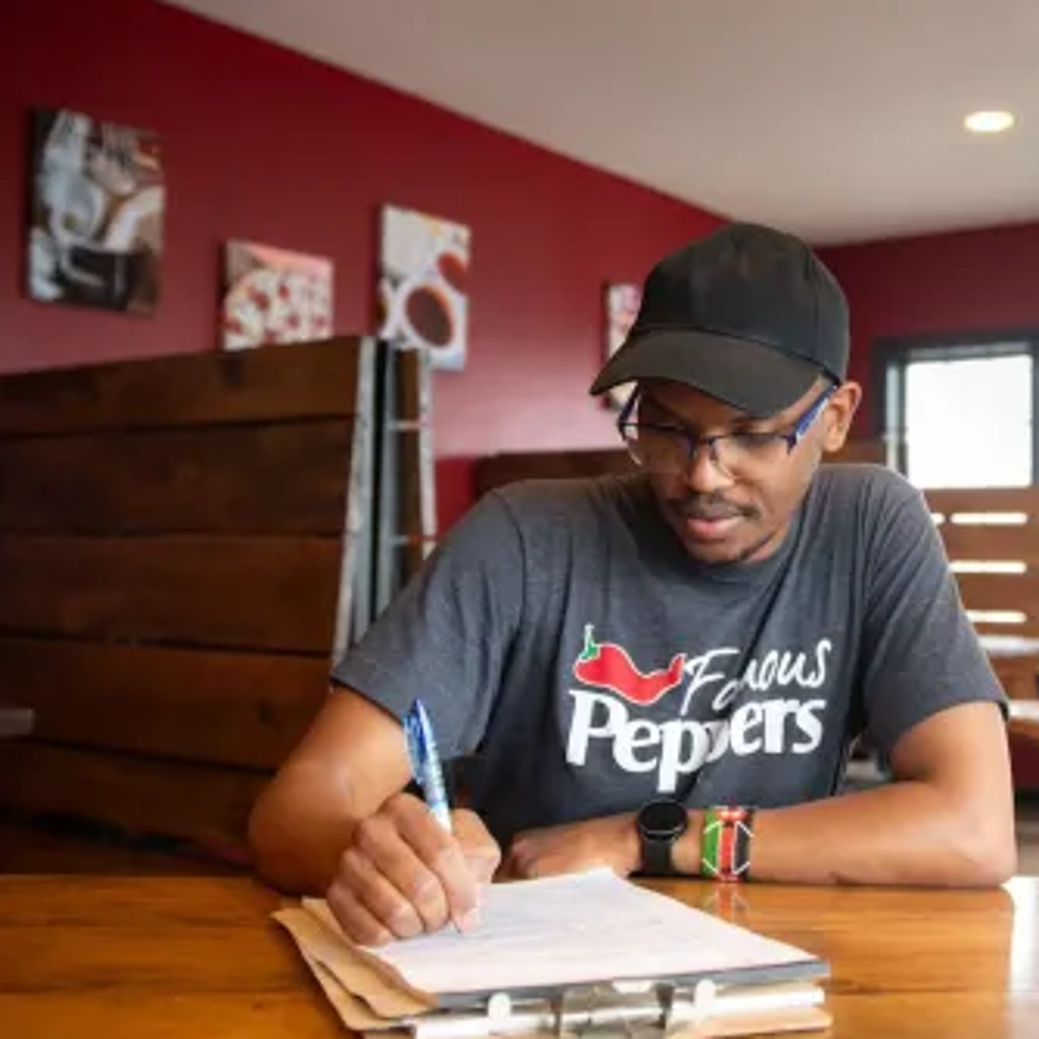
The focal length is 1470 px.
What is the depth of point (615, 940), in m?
0.92
